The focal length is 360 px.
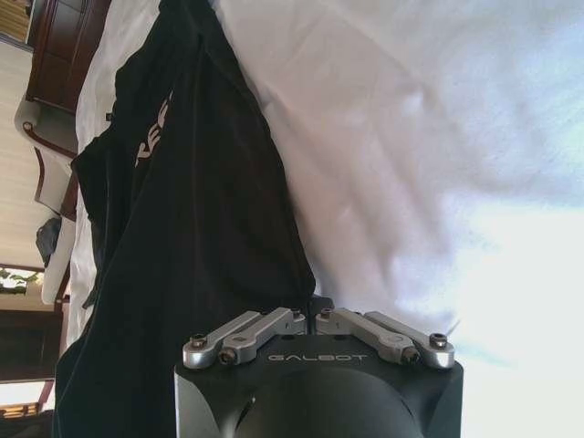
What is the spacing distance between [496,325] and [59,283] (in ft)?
13.020

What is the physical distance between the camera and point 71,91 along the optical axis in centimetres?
271.1

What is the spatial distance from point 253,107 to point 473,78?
0.177 meters

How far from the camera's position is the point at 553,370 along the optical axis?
14.3 cm

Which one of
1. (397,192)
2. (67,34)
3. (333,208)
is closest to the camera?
(397,192)

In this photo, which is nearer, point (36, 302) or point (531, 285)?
point (531, 285)

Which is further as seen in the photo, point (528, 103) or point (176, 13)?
point (176, 13)

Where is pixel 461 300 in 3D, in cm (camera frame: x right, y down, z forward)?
(8.4, 3.8, 17.1)

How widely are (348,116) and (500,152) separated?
96mm

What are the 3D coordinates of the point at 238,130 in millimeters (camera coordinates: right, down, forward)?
(-43, -79, 313)

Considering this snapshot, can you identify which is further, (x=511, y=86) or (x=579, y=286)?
(x=511, y=86)

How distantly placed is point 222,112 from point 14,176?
392.2 cm

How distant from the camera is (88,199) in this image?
1.988ft

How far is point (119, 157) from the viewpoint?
2.000ft

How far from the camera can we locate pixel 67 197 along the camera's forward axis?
176.4 cm

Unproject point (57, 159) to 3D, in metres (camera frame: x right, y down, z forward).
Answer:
(-1.803, -0.488, 2.784)

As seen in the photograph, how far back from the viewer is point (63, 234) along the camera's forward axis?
320.0cm

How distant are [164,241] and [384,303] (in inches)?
10.59

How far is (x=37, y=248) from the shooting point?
3.478 metres

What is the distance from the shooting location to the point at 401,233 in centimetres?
19.5

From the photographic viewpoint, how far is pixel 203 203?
0.324 meters

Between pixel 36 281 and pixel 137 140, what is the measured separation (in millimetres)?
4923

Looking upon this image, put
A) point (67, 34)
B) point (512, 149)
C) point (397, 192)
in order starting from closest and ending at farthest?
point (512, 149) → point (397, 192) → point (67, 34)
